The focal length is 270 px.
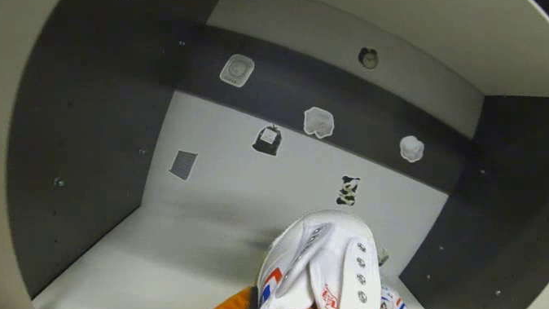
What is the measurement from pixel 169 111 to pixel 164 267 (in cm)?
22.1

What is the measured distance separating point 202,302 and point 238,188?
0.583 ft

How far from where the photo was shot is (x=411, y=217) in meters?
0.364

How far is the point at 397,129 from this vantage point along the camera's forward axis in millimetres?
335

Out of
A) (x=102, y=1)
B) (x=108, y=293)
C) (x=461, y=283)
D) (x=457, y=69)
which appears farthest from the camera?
(x=457, y=69)

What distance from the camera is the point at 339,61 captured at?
314mm

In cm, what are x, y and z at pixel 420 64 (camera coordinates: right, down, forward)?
(21.1, -15.1, 31.3)

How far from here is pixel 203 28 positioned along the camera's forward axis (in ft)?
0.968

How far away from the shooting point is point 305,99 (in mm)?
324

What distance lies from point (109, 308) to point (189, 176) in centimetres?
22.3

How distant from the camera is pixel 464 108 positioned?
1.075 ft

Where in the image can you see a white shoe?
(323,264)

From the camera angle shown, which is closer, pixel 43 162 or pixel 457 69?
pixel 43 162

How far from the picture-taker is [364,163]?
0.345 metres

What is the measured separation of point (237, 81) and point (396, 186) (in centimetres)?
27.7

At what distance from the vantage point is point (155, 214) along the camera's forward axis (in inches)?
13.68

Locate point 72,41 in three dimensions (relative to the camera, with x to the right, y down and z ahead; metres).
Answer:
(-0.113, -0.077, 0.101)

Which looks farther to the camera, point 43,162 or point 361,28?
point 361,28
